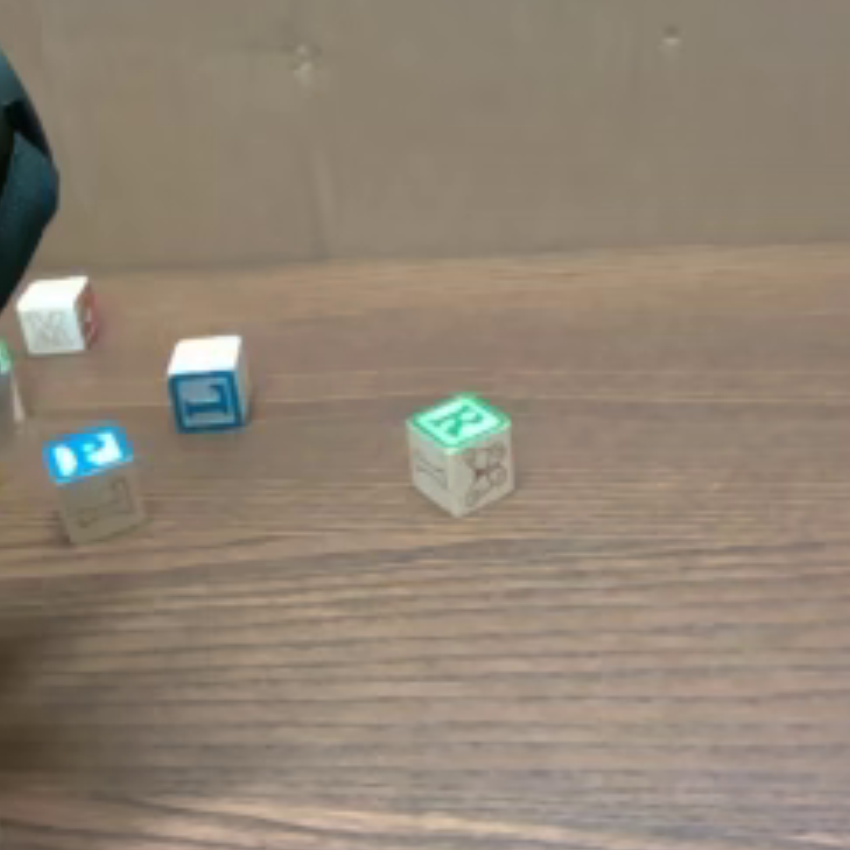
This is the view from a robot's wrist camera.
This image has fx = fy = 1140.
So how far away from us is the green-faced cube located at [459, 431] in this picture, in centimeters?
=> ~41.7 centimeters.
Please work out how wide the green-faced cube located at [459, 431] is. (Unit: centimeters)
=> ~3.7 centimeters.
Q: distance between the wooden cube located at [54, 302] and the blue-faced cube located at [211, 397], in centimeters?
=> ~13.0 centimeters.
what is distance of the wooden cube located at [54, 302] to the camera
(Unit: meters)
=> ~0.575 meters.
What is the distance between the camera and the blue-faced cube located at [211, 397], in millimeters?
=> ~491 millimeters.
